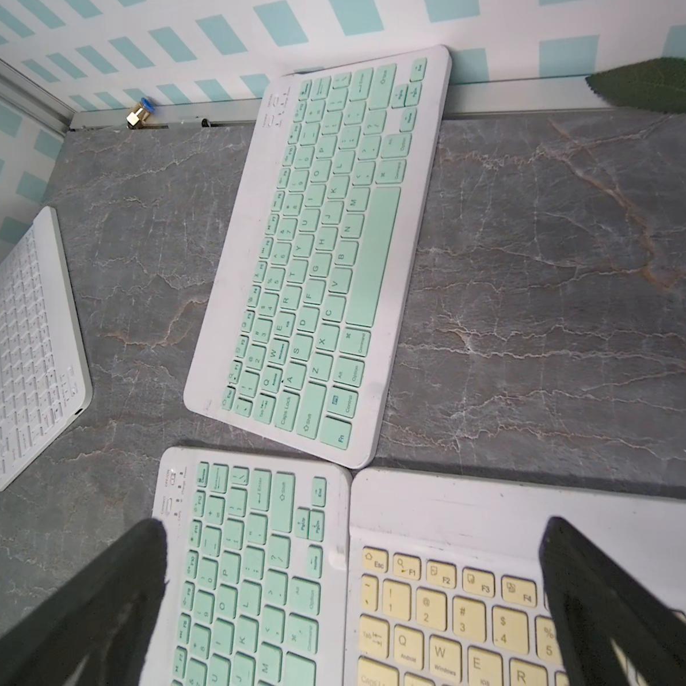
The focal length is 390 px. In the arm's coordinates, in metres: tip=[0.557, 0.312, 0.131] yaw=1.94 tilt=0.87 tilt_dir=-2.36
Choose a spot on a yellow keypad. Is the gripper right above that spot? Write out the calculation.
Yellow keypad: pixel (440, 572)
Where the gripper would land: (448, 509)
Error right in the image: about -0.007 m
Error up in the image: about -0.026 m
Image right, in the arm's axes = (cos(yaw), sin(yaw)) = (cos(1.94), sin(1.94)) = (-0.361, 0.933)
Image up, in the arm's axes = (-sin(yaw), cos(yaw)) = (-0.933, -0.361)
Move = error right * image right + error up * image up = -0.007 * (-0.361, 0.933) + (-0.026) * (-0.933, -0.361) = (0.027, 0.003) m
Target = tip + move = (0.557, 0.312) + (0.027, 0.003) = (0.584, 0.315) m
Distance to move = sqrt(0.027^2 + 0.003^2) = 0.027 m
Lined up (within 0.02 m)? 0.027 >= 0.02, so no
